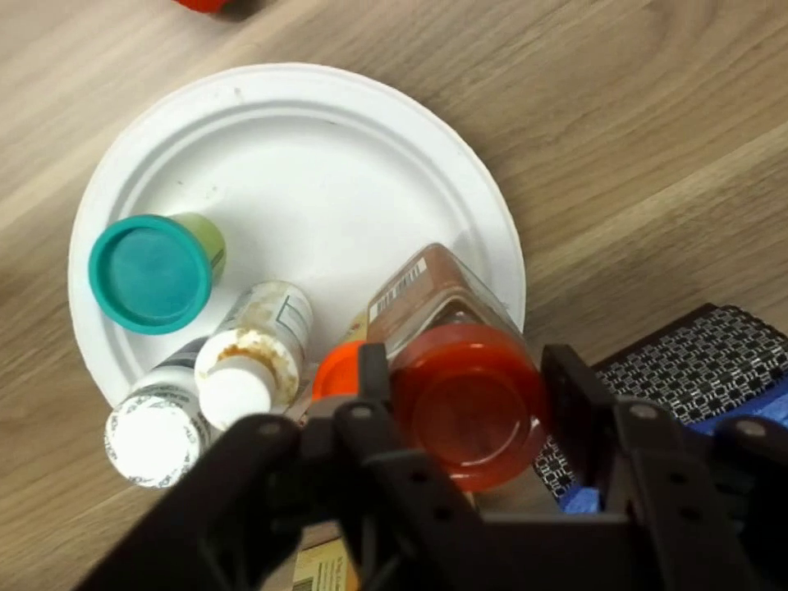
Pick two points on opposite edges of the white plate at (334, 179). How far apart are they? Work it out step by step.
Real size ≈ 20.2 cm
Opposite edges: (69, 257), (489, 175)
Size in the image = √((489 - 69)² + (257 - 175)²) = 428 px
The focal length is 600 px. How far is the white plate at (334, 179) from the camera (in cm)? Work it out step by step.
Depth = focal length · real size / size in the image = 600 · 20.2 / 428 = 28.3 cm
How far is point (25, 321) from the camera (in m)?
0.321
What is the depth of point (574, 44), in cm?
26.5
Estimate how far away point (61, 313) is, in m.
0.319
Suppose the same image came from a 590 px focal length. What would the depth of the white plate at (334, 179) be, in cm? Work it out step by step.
Depth = focal length · real size / size in the image = 590 · 20.2 / 428 = 27.8 cm
